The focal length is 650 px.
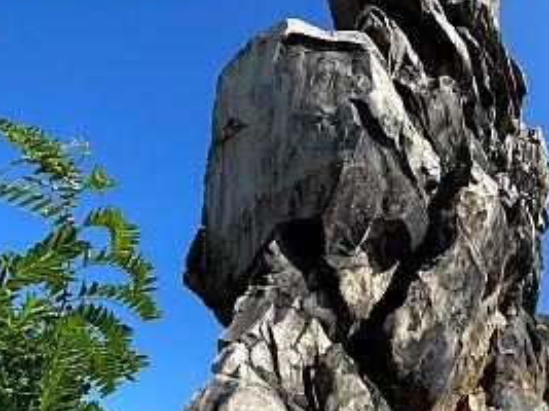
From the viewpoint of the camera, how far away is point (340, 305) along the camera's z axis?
20012 mm

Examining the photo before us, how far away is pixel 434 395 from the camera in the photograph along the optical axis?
787 inches

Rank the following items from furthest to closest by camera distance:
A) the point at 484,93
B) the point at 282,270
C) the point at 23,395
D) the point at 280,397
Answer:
the point at 484,93 > the point at 282,270 > the point at 280,397 > the point at 23,395

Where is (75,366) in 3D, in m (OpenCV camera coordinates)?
(-0.90, 0.75, 3.13)

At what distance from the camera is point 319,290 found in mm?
20259

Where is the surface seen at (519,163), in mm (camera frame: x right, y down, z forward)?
(12159, -2191, 30908)

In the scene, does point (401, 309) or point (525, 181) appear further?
point (525, 181)

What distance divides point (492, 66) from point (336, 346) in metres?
17.7

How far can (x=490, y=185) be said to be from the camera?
79.5 ft

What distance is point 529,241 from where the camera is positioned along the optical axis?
26.5m

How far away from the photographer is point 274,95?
23068 mm

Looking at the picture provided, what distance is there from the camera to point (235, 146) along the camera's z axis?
78.2 feet

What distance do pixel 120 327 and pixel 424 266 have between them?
19254 mm

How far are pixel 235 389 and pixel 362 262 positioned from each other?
7.44 meters

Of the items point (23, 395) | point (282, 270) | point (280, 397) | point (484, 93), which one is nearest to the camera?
point (23, 395)

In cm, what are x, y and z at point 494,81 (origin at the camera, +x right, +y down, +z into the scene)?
(1061, -604, 3047)

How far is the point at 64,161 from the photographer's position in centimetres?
377

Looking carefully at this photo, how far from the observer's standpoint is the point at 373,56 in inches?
912

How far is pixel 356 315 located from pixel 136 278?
1716 cm

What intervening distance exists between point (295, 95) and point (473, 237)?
803cm

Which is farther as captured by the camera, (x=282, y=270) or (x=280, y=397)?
(x=282, y=270)

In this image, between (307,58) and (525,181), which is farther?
(525,181)

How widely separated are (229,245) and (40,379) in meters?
19.7
